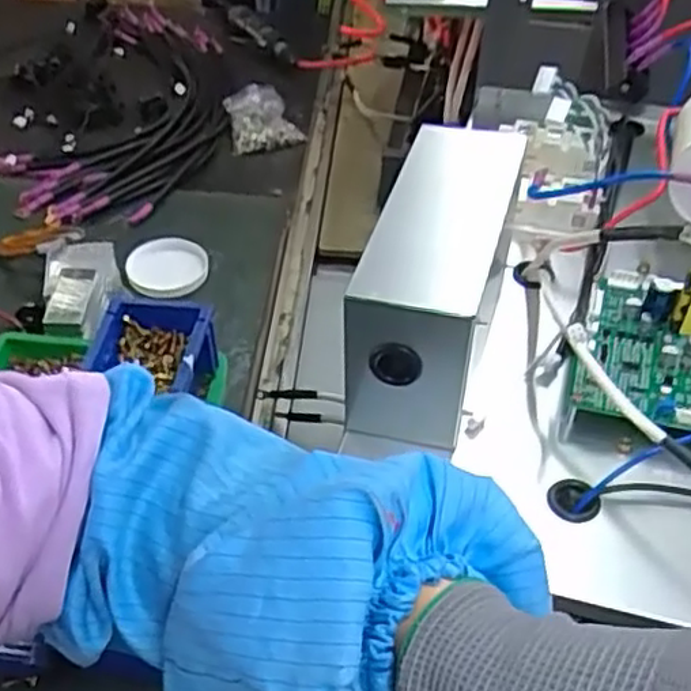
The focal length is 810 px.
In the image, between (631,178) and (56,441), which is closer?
(56,441)

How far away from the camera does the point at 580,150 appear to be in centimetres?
71.5

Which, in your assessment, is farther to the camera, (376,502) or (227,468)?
(227,468)

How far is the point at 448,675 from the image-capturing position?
19.6cm

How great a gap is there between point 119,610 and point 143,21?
4.617ft

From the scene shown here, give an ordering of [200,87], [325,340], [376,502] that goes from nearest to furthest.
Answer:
1. [376,502]
2. [325,340]
3. [200,87]

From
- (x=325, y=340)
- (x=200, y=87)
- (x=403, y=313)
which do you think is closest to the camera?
(x=403, y=313)

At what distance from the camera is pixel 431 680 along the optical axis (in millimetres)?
198

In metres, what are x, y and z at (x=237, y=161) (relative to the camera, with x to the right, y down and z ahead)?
(-0.167, -0.273, 1.285)

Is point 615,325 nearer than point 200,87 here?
Yes

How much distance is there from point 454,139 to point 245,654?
431 millimetres

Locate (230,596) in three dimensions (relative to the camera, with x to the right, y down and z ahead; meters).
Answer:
(-0.032, 0.070, 0.218)

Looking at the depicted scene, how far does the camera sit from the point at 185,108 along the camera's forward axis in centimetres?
132.6

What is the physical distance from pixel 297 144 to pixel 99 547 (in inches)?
42.66

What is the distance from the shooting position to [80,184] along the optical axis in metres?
1.160

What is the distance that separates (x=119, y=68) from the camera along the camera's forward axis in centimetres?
137.6

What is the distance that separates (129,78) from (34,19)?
507 millimetres

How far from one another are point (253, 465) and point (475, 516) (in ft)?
0.282

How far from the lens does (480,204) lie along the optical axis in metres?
0.606

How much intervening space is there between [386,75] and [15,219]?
2.054 ft

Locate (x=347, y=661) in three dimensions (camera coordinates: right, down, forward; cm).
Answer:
(0.0, 8.1, 19.8)

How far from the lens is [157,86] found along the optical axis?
4.378ft

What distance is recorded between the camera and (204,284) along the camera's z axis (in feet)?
3.366
